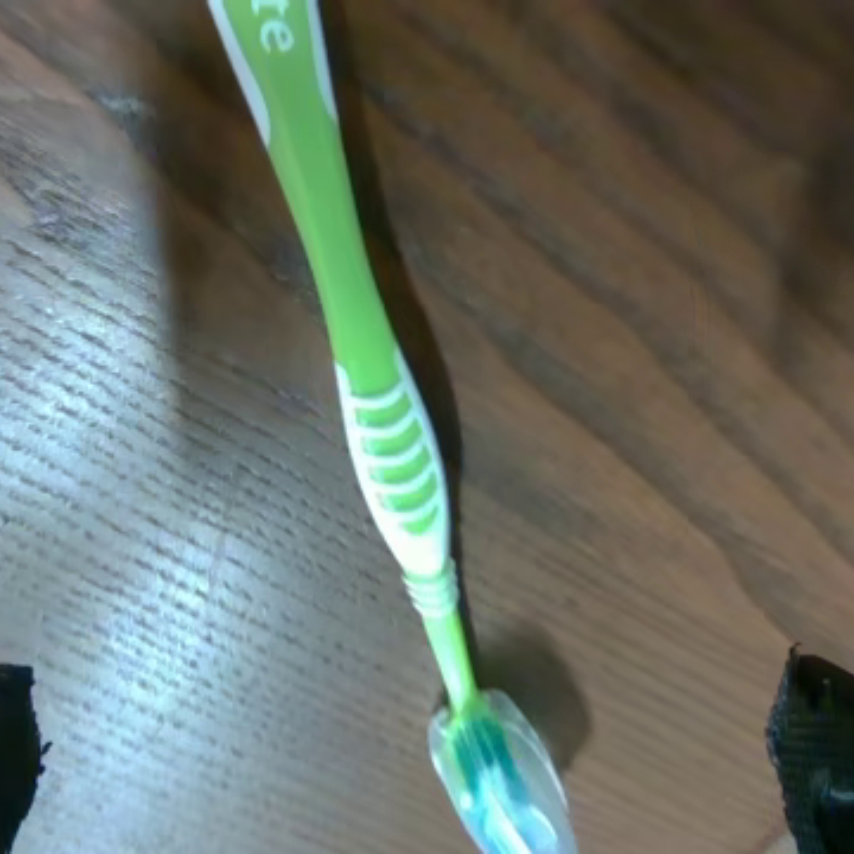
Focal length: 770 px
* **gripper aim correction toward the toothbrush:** Right by 2.0 centimetres / down by 4.4 centimetres.
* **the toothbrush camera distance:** 14.0 centimetres.
